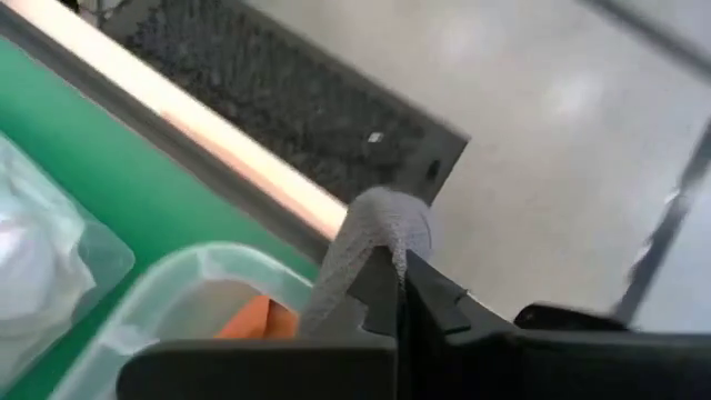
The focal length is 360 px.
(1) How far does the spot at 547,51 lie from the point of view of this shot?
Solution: 46.6 inches
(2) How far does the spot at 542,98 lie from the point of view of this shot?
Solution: 45.1 inches
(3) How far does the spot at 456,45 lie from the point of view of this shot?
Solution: 45.9 inches
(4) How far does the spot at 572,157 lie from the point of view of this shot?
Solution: 43.8 inches
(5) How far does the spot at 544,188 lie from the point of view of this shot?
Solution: 42.6 inches
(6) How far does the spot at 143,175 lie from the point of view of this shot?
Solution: 10.6 inches
